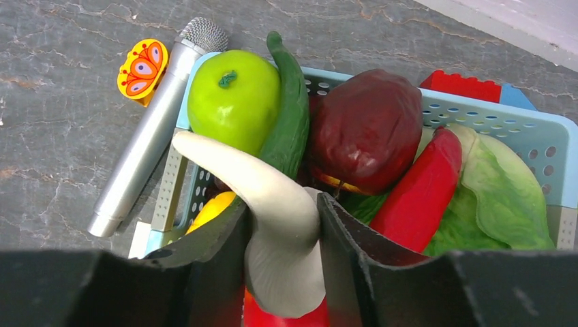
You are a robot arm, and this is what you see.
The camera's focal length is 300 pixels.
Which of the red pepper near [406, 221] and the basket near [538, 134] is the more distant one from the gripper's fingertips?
basket

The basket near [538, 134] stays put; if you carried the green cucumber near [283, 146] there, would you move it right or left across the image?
right

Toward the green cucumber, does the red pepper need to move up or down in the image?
up

